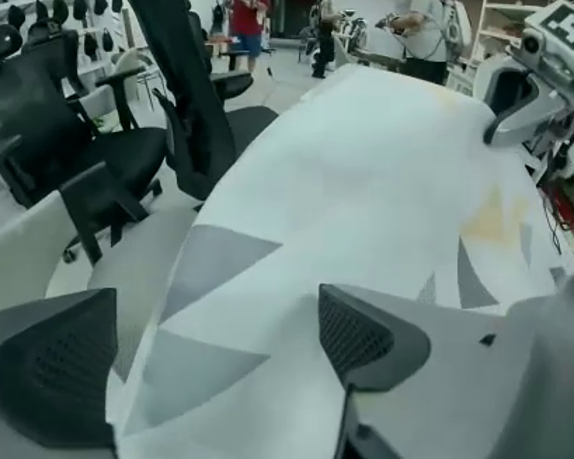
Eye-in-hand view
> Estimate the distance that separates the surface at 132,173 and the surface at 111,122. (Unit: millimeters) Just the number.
649
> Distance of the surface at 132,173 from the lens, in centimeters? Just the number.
54.1
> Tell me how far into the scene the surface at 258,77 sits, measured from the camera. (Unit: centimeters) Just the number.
294.2
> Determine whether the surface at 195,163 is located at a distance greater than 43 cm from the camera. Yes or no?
Yes
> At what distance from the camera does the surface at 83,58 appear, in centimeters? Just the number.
102.1
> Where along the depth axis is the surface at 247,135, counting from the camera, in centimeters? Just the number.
79.1
